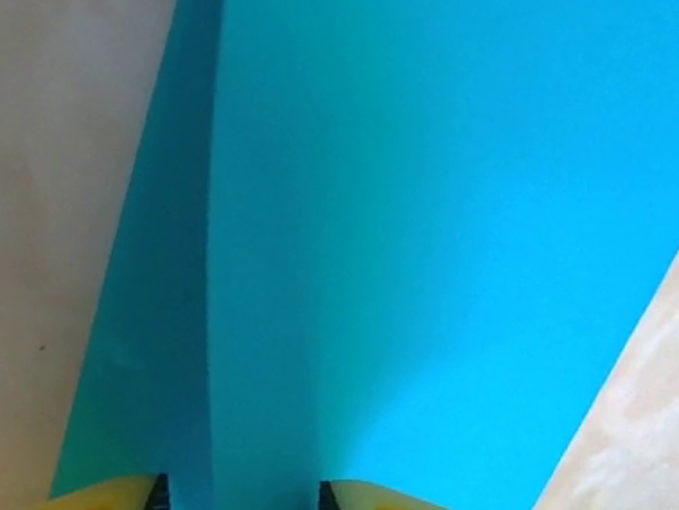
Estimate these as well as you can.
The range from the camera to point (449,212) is 10 cm.
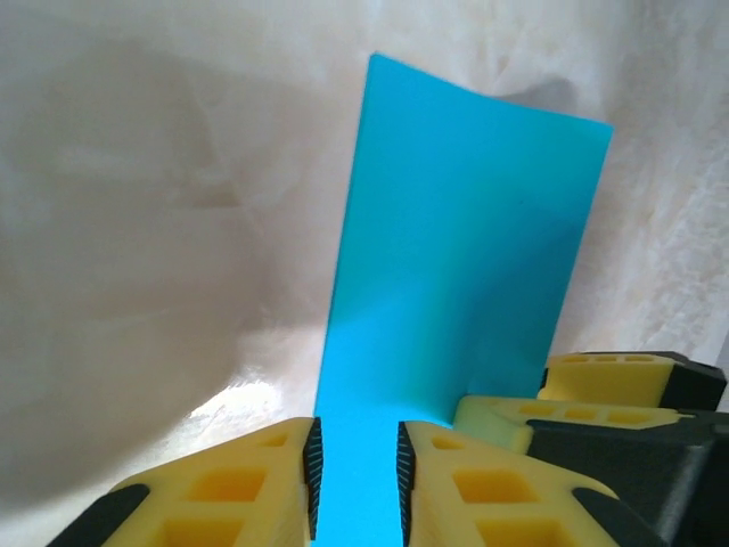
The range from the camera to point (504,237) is 15 cm.
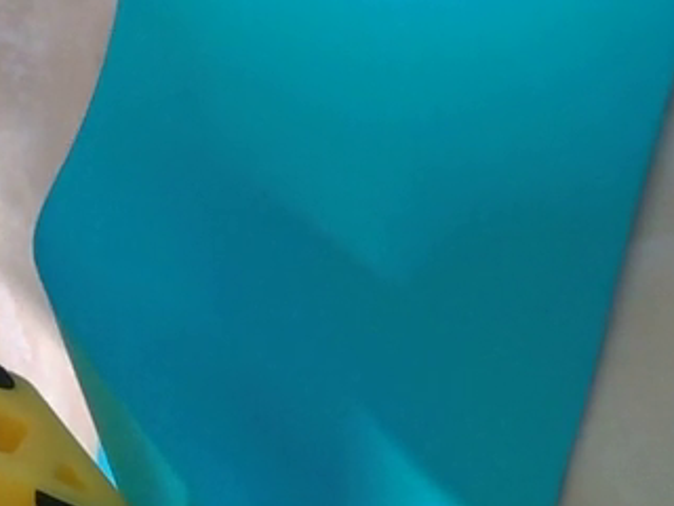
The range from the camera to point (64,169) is 17 cm.
